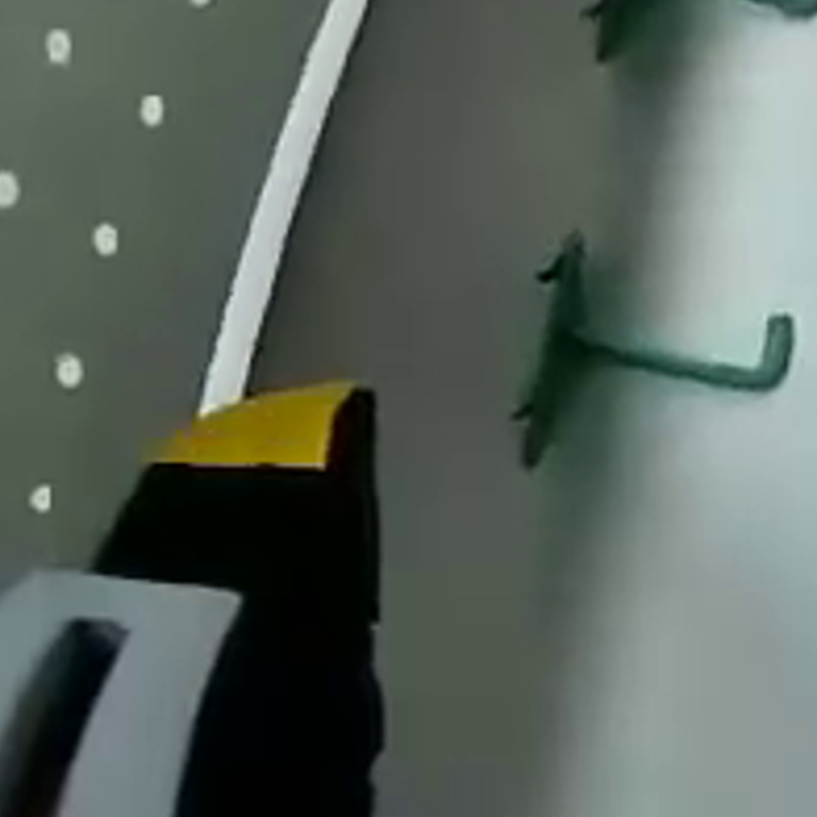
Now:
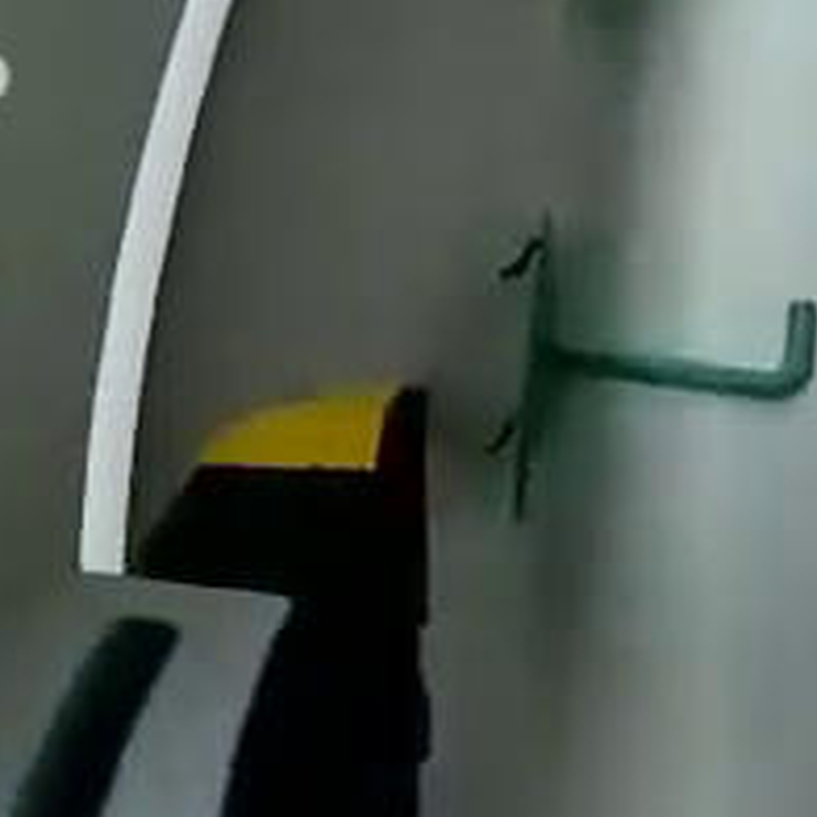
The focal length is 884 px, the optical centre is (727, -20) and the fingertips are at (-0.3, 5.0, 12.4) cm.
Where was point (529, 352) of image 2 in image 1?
[548, 341]
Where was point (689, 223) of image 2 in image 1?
[696, 247]
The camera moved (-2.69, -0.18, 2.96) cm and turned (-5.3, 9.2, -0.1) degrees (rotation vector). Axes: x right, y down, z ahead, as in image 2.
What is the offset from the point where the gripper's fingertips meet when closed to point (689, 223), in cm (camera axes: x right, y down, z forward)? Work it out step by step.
Same point in image 1: (696, 247)
Lens distortion: small
With the camera's turn undone = (696, 247) rotated by (5.3, -9.2, 0.1) degrees = (554, 164)
Disparity in x = 554 − 689 = -135 px
Pixels from centre = 554 − 727 = -173 px
Depth = (focal length × move right − pixels from centre × move ahead) ÷ disparity = (884 × (-2.69) − (-173) × 2.96) ÷ (-135) = (-2377.96 − (-512.08)) ÷ (-135) = -1865.88 ÷ (-135) = 13.8 cm
Right of the camera = (x − centre x) × depth ÷ focal length = (689 − 727) × 13.8 ÷ 884 = -0.6 cm
Down from the camera = (y − centre y) × depth ÷ focal length = (223 − (-20)) × 13.8 ÷ 884 = 3.8 cm
Offset = (right, down, depth) − fingertips = (-0.6, 3.8, 13.8) − (-0.3, 5.0, 12.4) = (-0.3, -1.2, 1.4) cm
Between the fingers? maybe
